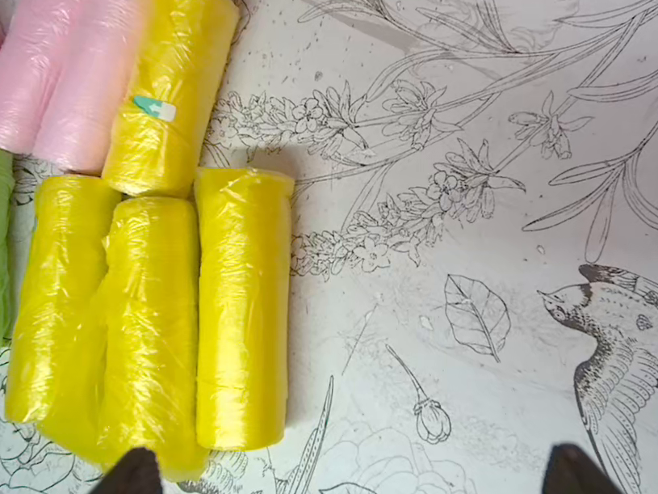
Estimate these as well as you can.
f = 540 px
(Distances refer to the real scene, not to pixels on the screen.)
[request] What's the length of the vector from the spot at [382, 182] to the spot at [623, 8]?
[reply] About 17.6 cm.
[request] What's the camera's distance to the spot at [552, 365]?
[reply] About 30.1 cm.
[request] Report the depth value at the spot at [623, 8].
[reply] About 30.8 cm.
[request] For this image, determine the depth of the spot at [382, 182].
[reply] About 33.8 cm.
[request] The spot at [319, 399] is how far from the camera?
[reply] About 33.4 cm.
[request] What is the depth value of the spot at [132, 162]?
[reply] About 33.8 cm.
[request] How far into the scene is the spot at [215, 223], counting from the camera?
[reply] About 31.8 cm.
